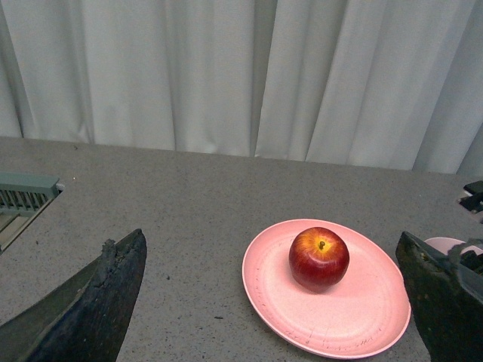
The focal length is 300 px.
Query: What's the minimum gripper opening that fits around the glossy dark-red apple at column 318, row 259 (mm)? Just the number.
Result: 78
Query: Quick one: depth of the salmon-pink plate at column 339, row 320 (mm)? Just the number.
Result: 379
Query: What's the distance between the grey slatted vent at column 26, row 194 and the salmon-pink plate at column 339, row 320 (mm)? Just the number.
Result: 622
Query: which of the glossy dark-red apple at column 318, row 259 and the grey slatted vent at column 26, row 194 does the camera see from farther away
Result: grey slatted vent
